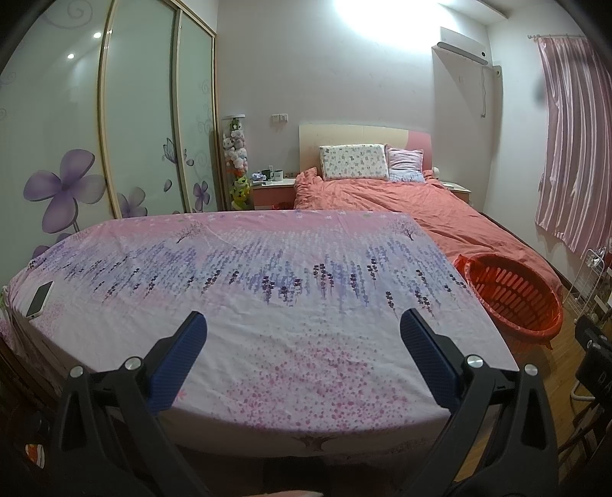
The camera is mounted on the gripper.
In this image, the depth of the cloth-covered table seen at x=268, y=306 is roughly 0.34 m.
The spot at x=239, y=130 has a depth from the camera of 2.08 m.
Along the optical axis, the spot at x=340, y=187 is offset behind the spot at x=163, y=228 by 1.31 m.
In this photo, of the spot at x=259, y=280 and the spot at x=422, y=123, the one closer to the camera is the spot at x=259, y=280.
Between the spot at x=378, y=142 and the spot at x=236, y=302, the one lying at greater depth is the spot at x=378, y=142.
The 3D distance between the cloth-covered table seen at x=268, y=306 and the spot at x=236, y=302 comes to 0.05 m.
The vector from the spot at x=422, y=123 to the spot at x=378, y=142 has a length of 0.65 m.
